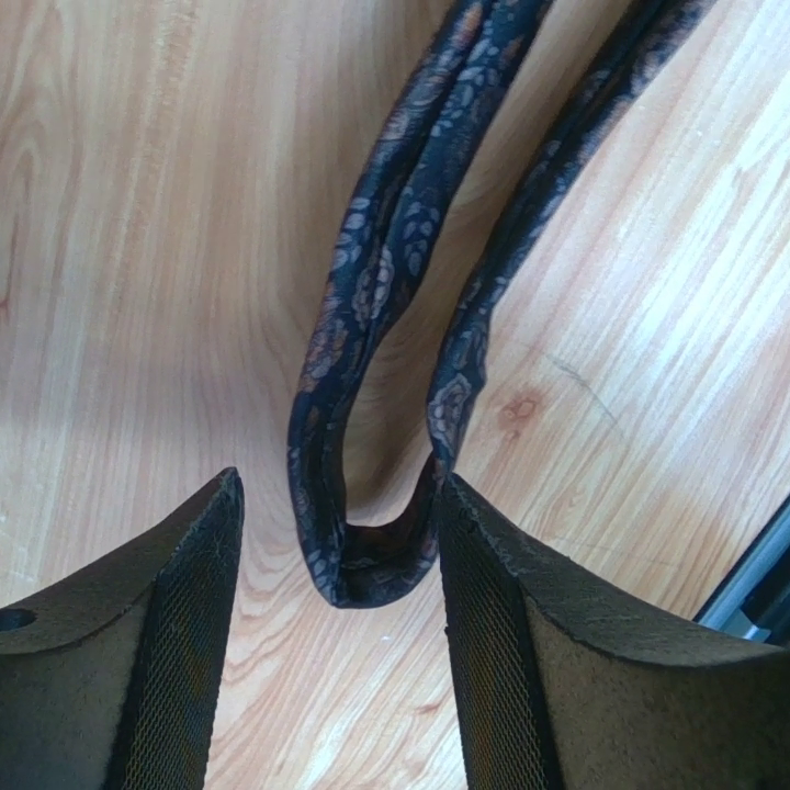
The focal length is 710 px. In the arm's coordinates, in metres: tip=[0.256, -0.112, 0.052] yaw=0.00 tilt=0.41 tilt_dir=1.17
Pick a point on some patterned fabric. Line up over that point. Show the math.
Patterned fabric: pixel (370, 561)
Going straight down, the gripper lands at: (324, 433)
Error right in the picture: about 0.013 m
Error up in the picture: about -0.044 m
Picture right, in the arm's axes = (cos(yaw), sin(yaw)) = (cos(0.00), sin(0.00)) = (1.000, 0.000)
Picture up, in the arm's axes = (-sin(yaw), cos(yaw)) = (0.000, 1.000)
Move = error right * picture right + error up * picture up = 0.013 * (1.000, 0.000) + (-0.044) * (0.000, 1.000) = (0.013, -0.044) m
New position = tip + move = (0.256, -0.112) + (0.013, -0.044) = (0.269, -0.156) m
Length of the move = sqrt(0.013^2 + (-0.044)^2) = 0.046 m
Lined up to begin with (within 0.02 m)? 0.046 >= 0.02, so no
